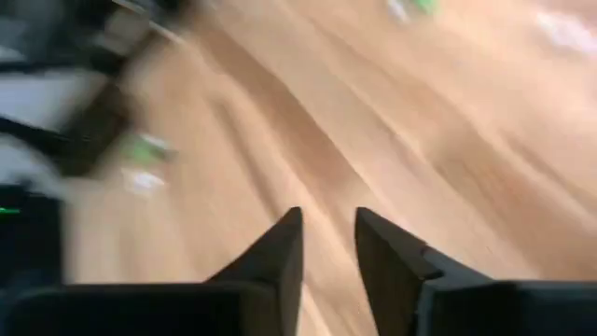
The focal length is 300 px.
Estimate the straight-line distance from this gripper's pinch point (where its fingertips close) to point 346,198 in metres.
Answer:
0.139

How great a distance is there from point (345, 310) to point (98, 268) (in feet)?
1.181

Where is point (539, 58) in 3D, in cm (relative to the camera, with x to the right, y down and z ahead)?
(16.0, -7.4, 20.3)

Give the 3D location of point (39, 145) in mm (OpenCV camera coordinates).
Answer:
(-470, -40, 530)

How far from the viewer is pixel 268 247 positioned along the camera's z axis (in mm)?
72

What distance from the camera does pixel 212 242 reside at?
1.011ft

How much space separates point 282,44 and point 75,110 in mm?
473

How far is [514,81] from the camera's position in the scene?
0.207m

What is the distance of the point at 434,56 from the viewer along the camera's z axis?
0.245m

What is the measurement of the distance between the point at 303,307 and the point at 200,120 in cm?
26.5

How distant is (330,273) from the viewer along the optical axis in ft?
0.763

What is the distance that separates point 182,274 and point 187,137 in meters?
0.171

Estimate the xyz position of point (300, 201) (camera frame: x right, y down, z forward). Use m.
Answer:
(-0.003, 0.030, 0.269)

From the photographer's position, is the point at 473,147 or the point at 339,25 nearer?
the point at 473,147

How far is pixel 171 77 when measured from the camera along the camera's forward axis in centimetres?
46.4

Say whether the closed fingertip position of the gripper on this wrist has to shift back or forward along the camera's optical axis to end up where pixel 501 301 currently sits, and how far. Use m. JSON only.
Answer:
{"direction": "back", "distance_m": 0.072}

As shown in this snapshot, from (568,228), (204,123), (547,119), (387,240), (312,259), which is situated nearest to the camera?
(387,240)

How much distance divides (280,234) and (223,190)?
257mm

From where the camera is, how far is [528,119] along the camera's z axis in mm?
195

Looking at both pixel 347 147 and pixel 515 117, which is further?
pixel 347 147

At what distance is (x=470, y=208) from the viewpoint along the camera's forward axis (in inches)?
7.74

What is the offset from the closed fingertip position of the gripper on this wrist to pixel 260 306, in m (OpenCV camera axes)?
(-0.017, 0.001, -0.066)

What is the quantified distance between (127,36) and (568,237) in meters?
0.649

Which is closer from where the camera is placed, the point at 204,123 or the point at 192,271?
the point at 192,271

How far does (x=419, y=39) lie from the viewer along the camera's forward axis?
0.843ft

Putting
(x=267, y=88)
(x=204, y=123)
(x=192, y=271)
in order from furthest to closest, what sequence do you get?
1. (x=204, y=123)
2. (x=267, y=88)
3. (x=192, y=271)

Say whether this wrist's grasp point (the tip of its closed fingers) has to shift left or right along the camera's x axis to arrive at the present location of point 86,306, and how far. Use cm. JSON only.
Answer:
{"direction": "left", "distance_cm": 3.6}
